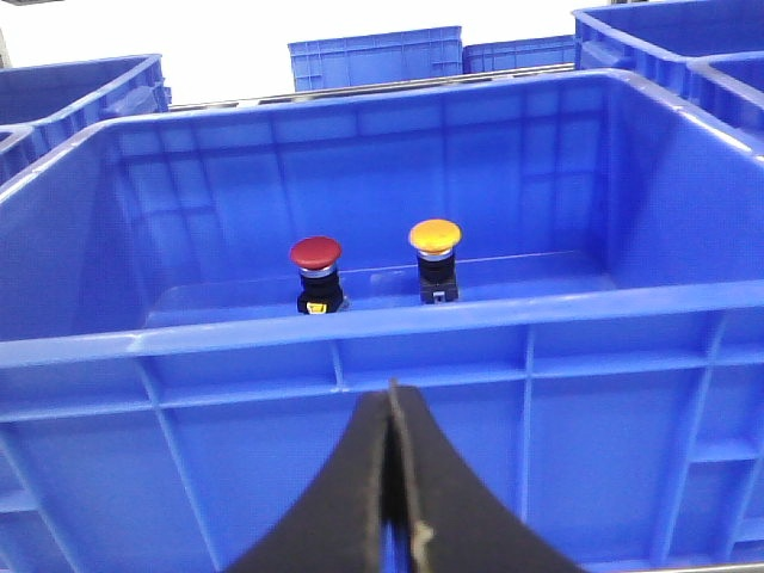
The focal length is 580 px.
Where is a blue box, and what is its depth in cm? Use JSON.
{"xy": [414, 54], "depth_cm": 139.3}
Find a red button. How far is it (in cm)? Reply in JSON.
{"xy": [314, 253], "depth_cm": 43.0}
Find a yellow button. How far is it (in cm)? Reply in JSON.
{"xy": [433, 235], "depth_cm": 43.1}
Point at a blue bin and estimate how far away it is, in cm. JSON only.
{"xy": [173, 405], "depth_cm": 21.8}
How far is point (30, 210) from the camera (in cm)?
36.7
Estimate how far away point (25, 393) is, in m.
0.218
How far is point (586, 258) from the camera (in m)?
0.520
